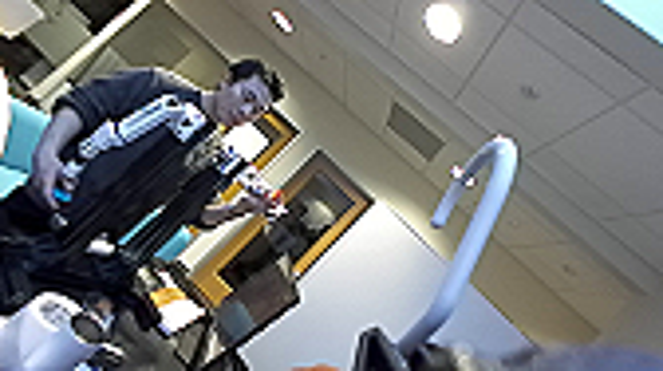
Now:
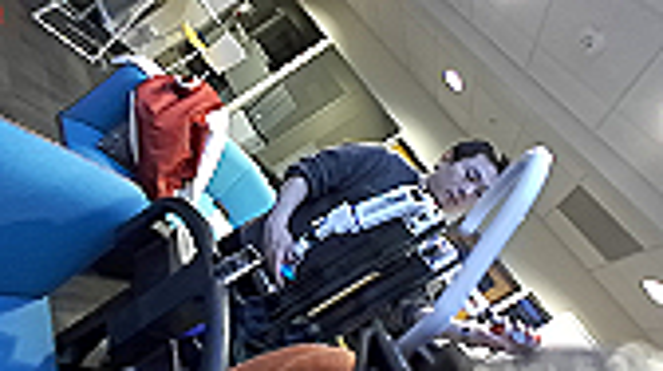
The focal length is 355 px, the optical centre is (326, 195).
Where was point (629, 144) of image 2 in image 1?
[417, 58]
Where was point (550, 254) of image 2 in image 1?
[390, 166]
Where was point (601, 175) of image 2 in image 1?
[404, 89]
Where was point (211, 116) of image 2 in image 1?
out of view
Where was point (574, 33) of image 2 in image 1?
out of view
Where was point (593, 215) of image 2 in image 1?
[411, 125]
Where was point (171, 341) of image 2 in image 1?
out of view
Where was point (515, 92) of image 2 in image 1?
[326, 24]
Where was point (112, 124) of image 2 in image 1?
out of view
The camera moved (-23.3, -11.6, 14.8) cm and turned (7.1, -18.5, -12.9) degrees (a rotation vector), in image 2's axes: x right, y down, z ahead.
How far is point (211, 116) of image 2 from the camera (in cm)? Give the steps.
In image 1: out of view, so can't triangulate
Depth by eye ≈ 160.8 cm
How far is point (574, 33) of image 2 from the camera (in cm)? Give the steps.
In image 1: out of view, so can't triangulate
Depth by eye ≈ 218.0 cm
